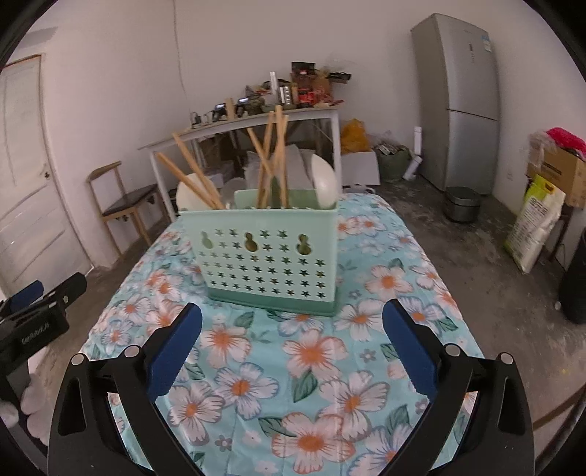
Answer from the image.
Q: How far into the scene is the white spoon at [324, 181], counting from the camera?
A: 0.197 m
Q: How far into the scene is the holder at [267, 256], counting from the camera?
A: 0.247 m
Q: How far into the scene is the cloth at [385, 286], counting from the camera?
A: 0.282 m
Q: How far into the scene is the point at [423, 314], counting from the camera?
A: 0.229 m
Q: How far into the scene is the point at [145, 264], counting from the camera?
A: 0.402 m
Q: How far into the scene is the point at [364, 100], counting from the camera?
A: 1.778 m
